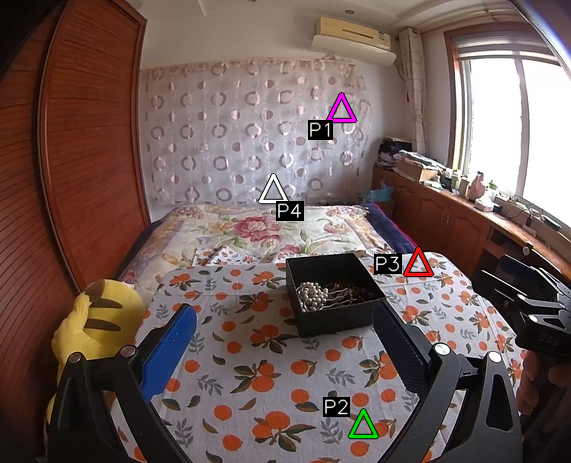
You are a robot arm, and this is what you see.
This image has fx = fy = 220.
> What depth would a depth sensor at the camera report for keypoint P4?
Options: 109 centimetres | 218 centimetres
218 centimetres
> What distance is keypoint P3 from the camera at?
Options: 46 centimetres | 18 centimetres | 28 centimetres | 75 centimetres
46 centimetres
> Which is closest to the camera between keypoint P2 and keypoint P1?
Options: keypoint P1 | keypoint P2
keypoint P2
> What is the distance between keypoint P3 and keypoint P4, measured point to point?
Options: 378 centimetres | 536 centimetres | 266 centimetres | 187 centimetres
187 centimetres
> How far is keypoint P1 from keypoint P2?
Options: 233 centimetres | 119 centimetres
233 centimetres
